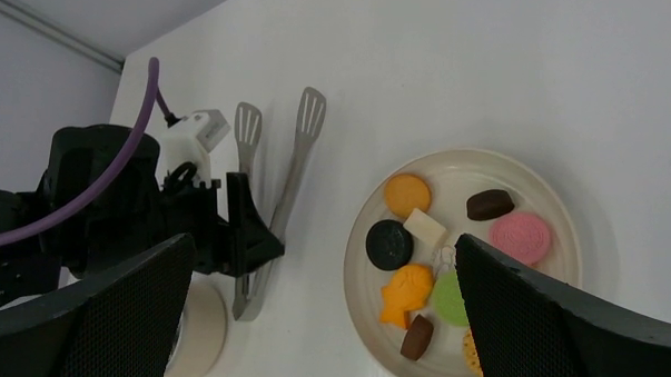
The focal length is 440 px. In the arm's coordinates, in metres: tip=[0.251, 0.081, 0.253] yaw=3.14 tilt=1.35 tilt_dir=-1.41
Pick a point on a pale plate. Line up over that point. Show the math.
Pale plate: pixel (361, 313)
Spot straight below the gripper: (514, 315)
Offset right in the image: about -0.128 m
Offset up in the image: about 0.011 m
Image right, in the arm's axes = (cos(yaw), sin(yaw)) = (cos(3.14), sin(3.14)) = (-1.000, 0.002)
Image up, in the arm's axes = (-sin(yaw), cos(yaw)) = (-0.002, -1.000)
Move = offset right * image right + offset up * image up = -0.128 * (-1.000, 0.002) + 0.011 * (-0.002, -1.000) = (0.128, -0.011) m
Target = tip + move = (0.251, 0.081) + (0.128, -0.011) = (0.379, 0.070) m
Distance to move = sqrt(0.128^2 + (-0.011)^2) = 0.128 m
Lined up already (within 0.02 m)? 0.128 >= 0.02, so no
